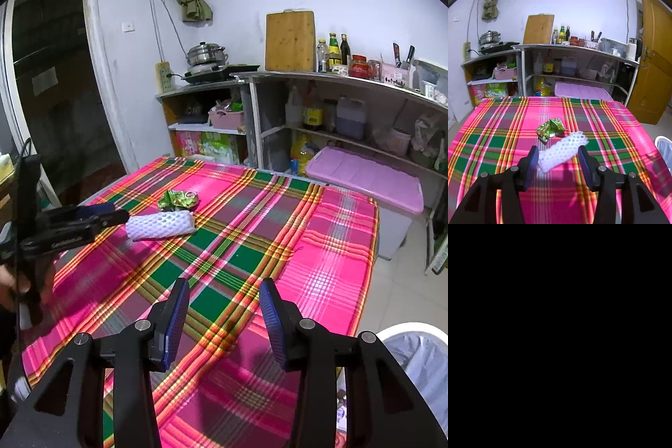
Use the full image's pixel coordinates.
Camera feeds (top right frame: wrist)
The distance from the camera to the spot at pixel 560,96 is 0.83m.
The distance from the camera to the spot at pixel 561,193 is 0.13m.
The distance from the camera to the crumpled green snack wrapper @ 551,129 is 0.21m.
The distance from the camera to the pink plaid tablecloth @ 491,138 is 0.21m.
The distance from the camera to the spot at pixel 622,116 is 0.32m.
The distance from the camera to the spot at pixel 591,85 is 1.12m.
